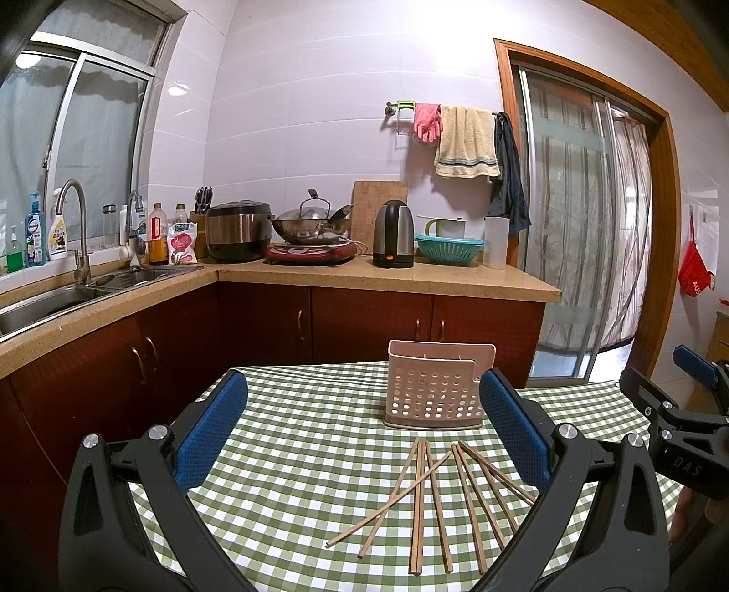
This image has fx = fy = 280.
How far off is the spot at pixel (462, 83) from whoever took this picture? 1058 mm
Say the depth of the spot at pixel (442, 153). 1115 mm
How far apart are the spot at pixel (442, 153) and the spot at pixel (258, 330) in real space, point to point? 1059 mm
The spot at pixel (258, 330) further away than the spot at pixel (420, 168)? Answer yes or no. no
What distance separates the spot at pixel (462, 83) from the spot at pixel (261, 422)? 1583 mm
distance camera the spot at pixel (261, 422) 439 mm
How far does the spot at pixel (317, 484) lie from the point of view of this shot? 321 mm
